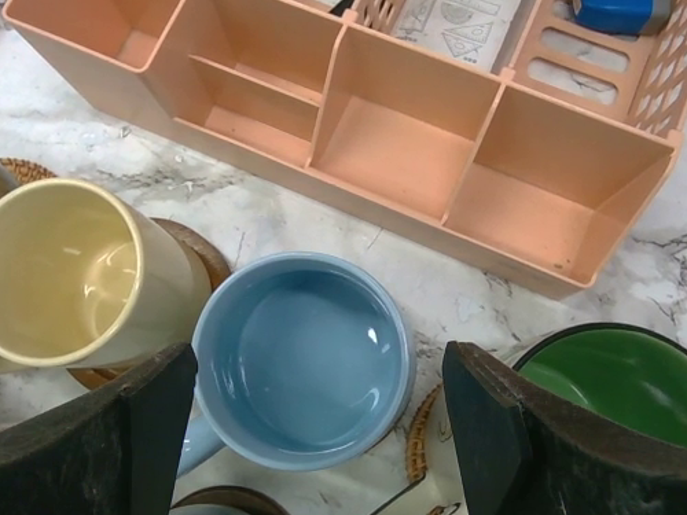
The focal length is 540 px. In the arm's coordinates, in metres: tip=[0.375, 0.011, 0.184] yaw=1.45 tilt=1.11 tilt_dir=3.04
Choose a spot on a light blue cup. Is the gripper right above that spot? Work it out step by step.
Light blue cup: at (305, 350)
Going straight down, the gripper lands at: (340, 381)
Error right in the picture ≈ -0.019 m
Error up in the picture ≈ 0.017 m
Picture right, in the arm's axes = (cos(yaw), sin(yaw)) = (cos(1.45), sin(1.45)) = (0.121, 0.993)
Picture up, in the arm's axes = (-sin(yaw), cos(yaw)) = (-0.993, 0.121)
Move = error right * picture right + error up * picture up = -0.019 * (0.121, 0.993) + 0.017 * (-0.993, 0.121) = (-0.019, -0.017) m
Target = tip + move = (0.375, 0.011) + (-0.019, -0.017) = (0.356, -0.006) m
Length of the move = sqrt((-0.019)^2 + (-0.017)^2) = 0.025 m
Lined up (within 0.02 m)? 0.025 >= 0.02, so no
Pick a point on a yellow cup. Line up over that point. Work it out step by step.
Yellow cup: at (73, 282)
Going straight down, the gripper lands at: (340, 381)
Error right in the picture ≈ -0.147 m
Error up in the picture ≈ 0.054 m
Picture right, in the arm's axes = (cos(yaw), sin(yaw)) = (cos(1.45), sin(1.45)) = (0.121, 0.993)
Picture up, in the arm's axes = (-sin(yaw), cos(yaw)) = (-0.993, 0.121)
Move = error right * picture right + error up * picture up = -0.147 * (0.121, 0.993) + 0.054 * (-0.993, 0.121) = (-0.071, -0.139) m
Target = tip + move = (0.375, 0.011) + (-0.071, -0.139) = (0.304, -0.128) m
Length of the move = sqrt((-0.071)^2 + (-0.139)^2) = 0.156 m
Already lined up (within 0.02 m)? 0.156 >= 0.02, so no
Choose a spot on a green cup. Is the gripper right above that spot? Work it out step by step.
Green cup: at (625, 372)
Going straight down, the gripper lands at: (340, 381)
Error right in the picture ≈ 0.127 m
Error up in the picture ≈ -0.002 m
Picture right, in the arm's axes = (cos(yaw), sin(yaw)) = (cos(1.45), sin(1.45)) = (0.121, 0.993)
Picture up, in the arm's axes = (-sin(yaw), cos(yaw)) = (-0.993, 0.121)
Move = error right * picture right + error up * picture up = 0.127 * (0.121, 0.993) + (-0.002) * (-0.993, 0.121) = (0.017, 0.126) m
Target = tip + move = (0.375, 0.011) + (0.017, 0.126) = (0.392, 0.137) m
Length of the move = sqrt(0.017^2 + 0.126^2) = 0.127 m
Lined up (within 0.02 m)? 0.127 >= 0.02, so no
